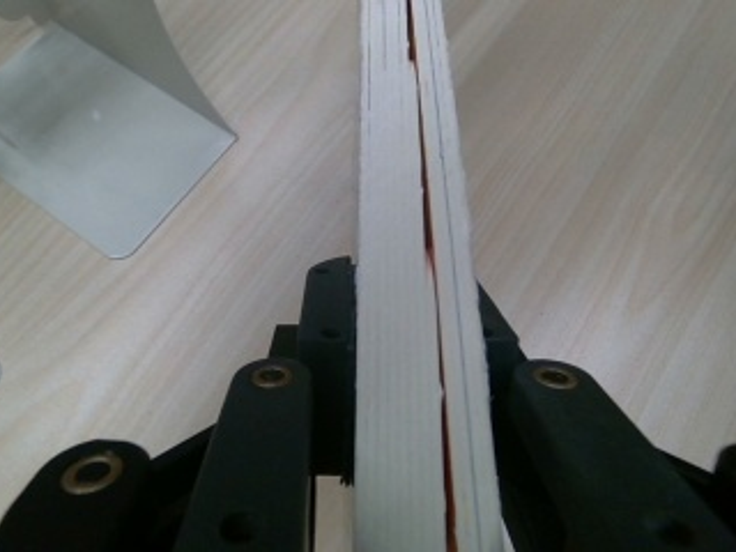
The z-distance from the camera to the spot at [210, 185] is twenty-four centimetres.
Between the spot at [35, 93] and the spot at [12, 274], the more distant from the lens is the spot at [35, 93].
The distance from the camera to the spot at [681, 111] comes out to twenty-six centimetres.
Between the spot at [665, 198] and the spot at [35, 93], the distance is thirty-two centimetres.
Measured from the camera, the farther of the spot at [665, 198] and the spot at [366, 433] is the spot at [665, 198].
